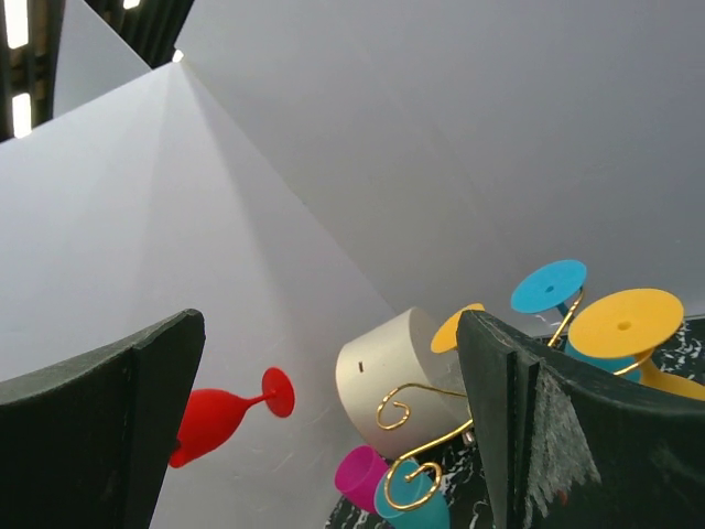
The distance between the lens and the point at (225, 339) is 88.9 centimeters.
From the viewpoint of this photo, the point at (594, 98) is 60.7 centimeters away.
Measured from the camera, the point at (253, 312) is 93.9 centimeters away.
Comparing the point at (376, 306) and the point at (421, 144), the more distant object is the point at (376, 306).
A straight line from the point at (594, 98) to the point at (376, 306) would be 68.9 centimeters long.
